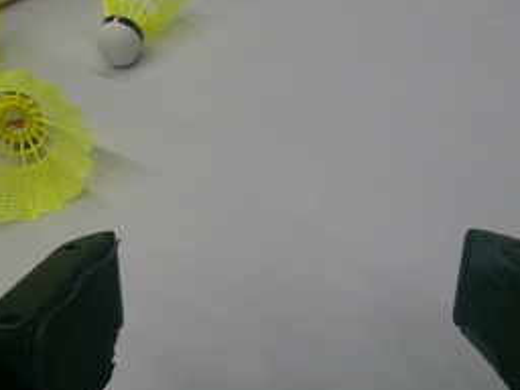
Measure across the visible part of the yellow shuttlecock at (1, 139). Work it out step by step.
Physical span ≈ 6.2 cm
Edge pixels: (1, 72), (1, 220)
Span in pixels = 220 - 72 = 148 px
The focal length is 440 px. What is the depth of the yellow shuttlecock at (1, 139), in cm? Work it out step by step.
Depth = focal length * physical span / span in pixels = 440 * 6.2 / 148 = 18.4 cm
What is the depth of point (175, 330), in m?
0.15
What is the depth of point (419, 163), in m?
0.20
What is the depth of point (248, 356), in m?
0.14
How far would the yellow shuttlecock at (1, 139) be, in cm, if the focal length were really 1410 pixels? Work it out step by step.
Depth = focal length * physical span / span in pixels = 1410 * 6.2 / 148 = 59.1 cm
